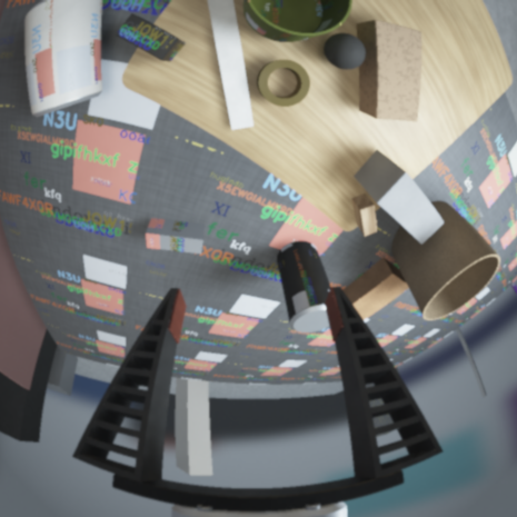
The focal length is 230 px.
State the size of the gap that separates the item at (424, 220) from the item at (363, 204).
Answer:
0.3 inches
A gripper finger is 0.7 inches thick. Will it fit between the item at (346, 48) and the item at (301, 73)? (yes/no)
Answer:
Yes
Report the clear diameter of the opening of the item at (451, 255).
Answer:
6.2 inches
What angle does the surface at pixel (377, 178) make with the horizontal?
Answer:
90 deg
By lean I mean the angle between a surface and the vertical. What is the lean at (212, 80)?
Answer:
90 deg
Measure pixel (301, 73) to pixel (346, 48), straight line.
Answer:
2.0 inches
